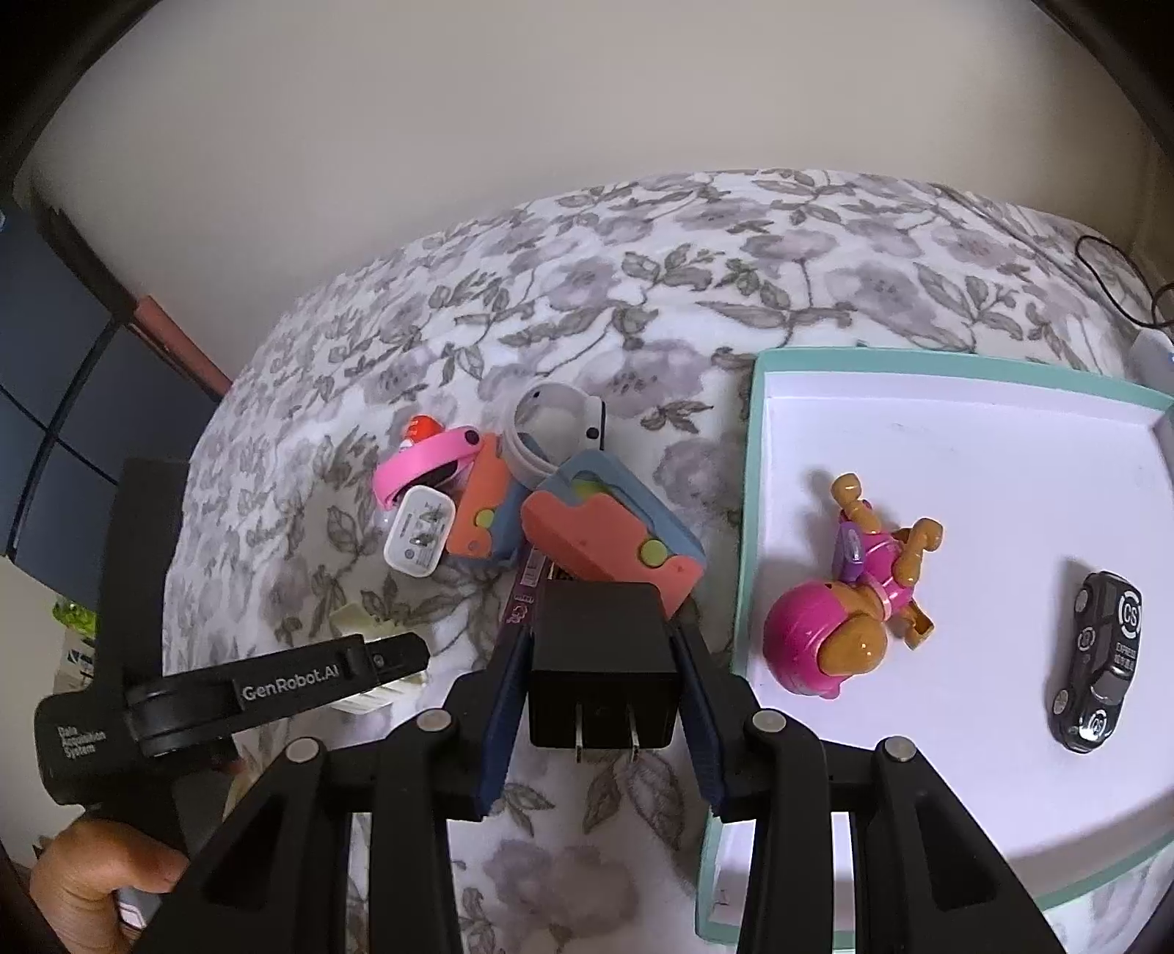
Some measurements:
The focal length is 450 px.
Which direction, right or left, gets the black plug adapter at (605, 680) over to the pink toy at (825, 634)? Answer in JSON.
Answer:
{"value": "right"}
Is the width of the black plug adapter at (605, 680) shorter than 2 cm? Answer in JSON.
Answer:
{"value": false}
